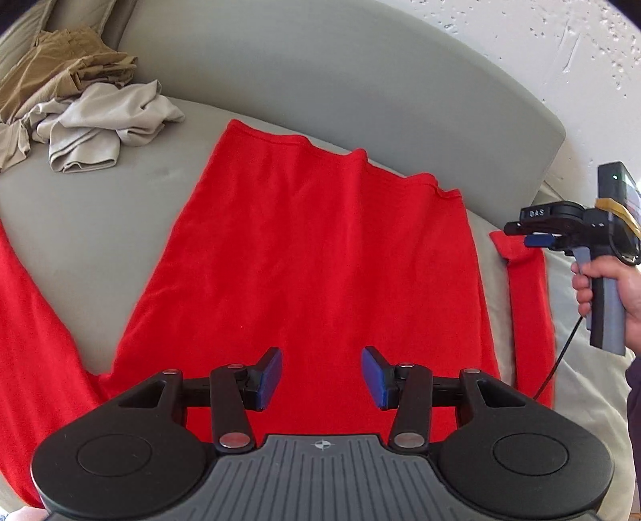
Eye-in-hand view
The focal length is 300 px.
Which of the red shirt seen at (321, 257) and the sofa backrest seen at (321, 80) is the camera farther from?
The sofa backrest.
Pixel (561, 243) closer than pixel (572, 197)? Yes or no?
Yes.
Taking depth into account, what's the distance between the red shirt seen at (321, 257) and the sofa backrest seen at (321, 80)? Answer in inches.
12.0 in.
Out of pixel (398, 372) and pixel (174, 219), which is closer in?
Pixel (398, 372).
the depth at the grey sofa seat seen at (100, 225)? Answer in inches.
9.2 in.
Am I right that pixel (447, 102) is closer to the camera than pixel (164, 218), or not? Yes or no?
No.
